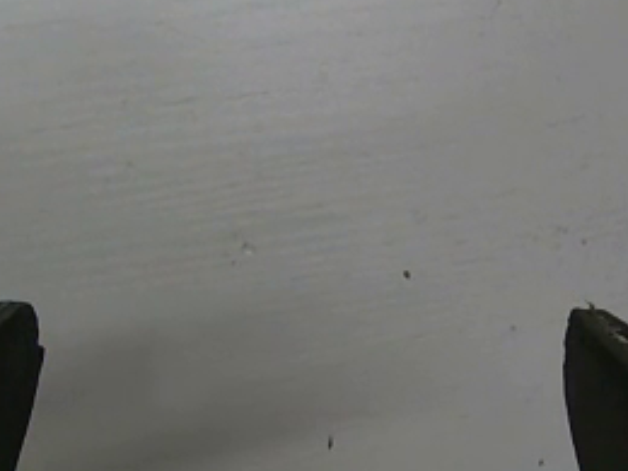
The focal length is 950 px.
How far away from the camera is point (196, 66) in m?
0.270

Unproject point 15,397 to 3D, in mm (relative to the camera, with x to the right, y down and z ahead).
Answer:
(-44, 24, 142)

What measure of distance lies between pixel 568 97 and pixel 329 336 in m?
0.106

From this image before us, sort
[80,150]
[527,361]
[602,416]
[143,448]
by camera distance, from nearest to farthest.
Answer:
[602,416] → [80,150] → [143,448] → [527,361]

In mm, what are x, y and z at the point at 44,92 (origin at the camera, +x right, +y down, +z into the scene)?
(-74, -39, 263)

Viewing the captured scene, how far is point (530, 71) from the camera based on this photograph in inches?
11.49

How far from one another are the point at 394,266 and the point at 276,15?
8.4cm

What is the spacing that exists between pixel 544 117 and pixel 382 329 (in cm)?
8.4

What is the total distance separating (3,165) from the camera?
26.4 centimetres

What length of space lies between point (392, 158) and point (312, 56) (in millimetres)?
39

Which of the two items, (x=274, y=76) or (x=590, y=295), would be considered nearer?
(x=274, y=76)

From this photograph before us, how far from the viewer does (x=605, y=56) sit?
0.971ft

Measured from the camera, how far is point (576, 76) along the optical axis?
295 millimetres

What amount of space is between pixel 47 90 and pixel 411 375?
14.1 cm

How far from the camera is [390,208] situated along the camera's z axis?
0.954ft

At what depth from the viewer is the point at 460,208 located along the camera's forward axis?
0.296 metres

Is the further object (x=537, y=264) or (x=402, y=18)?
(x=537, y=264)

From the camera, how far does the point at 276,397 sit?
29.5cm

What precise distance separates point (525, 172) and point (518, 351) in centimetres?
5.9

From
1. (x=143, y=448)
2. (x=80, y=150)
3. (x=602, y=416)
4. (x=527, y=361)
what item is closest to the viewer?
(x=602, y=416)

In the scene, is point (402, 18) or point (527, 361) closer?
point (402, 18)

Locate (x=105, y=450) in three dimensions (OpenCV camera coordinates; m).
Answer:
(-0.063, 0.064, 0.286)

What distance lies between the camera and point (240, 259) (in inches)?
11.17
